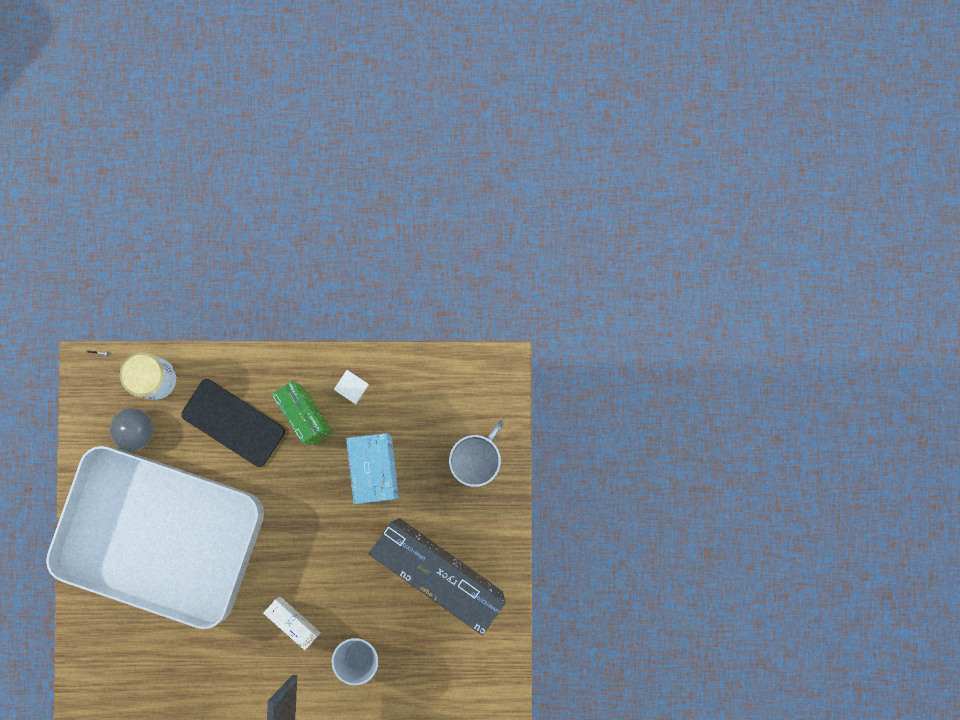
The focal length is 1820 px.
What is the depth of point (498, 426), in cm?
275.5
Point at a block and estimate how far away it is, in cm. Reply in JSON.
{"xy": [351, 387], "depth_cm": 281.8}
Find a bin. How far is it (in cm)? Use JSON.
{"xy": [155, 537], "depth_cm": 282.2}
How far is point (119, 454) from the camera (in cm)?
283.0
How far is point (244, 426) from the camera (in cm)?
282.9
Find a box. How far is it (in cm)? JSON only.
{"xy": [372, 468], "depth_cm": 266.5}
